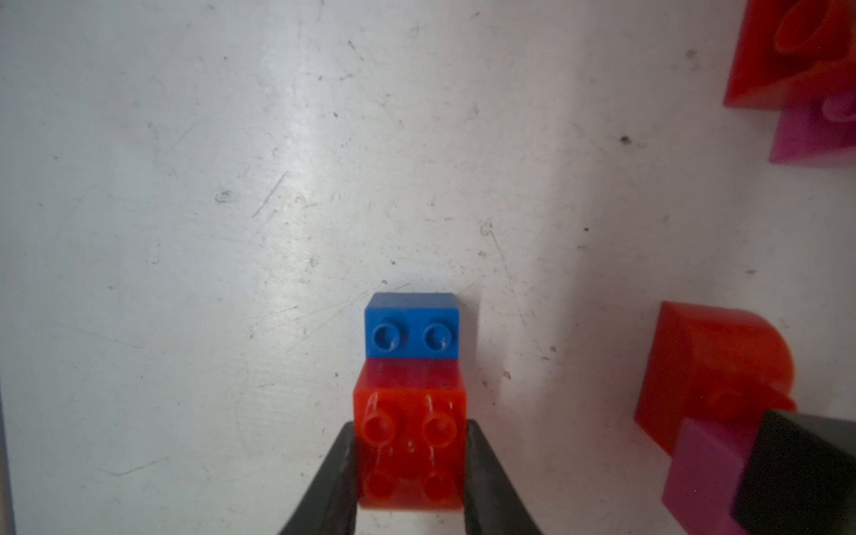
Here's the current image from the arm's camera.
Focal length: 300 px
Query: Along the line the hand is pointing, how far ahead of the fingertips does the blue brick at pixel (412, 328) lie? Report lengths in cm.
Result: 1.8 cm.
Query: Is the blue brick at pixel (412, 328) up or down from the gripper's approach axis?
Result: Move the gripper up.
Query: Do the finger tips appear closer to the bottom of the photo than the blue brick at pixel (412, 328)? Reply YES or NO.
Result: YES.
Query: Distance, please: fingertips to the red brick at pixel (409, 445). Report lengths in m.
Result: About 0.012 m straight-line.
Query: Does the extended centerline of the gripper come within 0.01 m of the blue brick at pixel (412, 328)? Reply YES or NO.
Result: NO
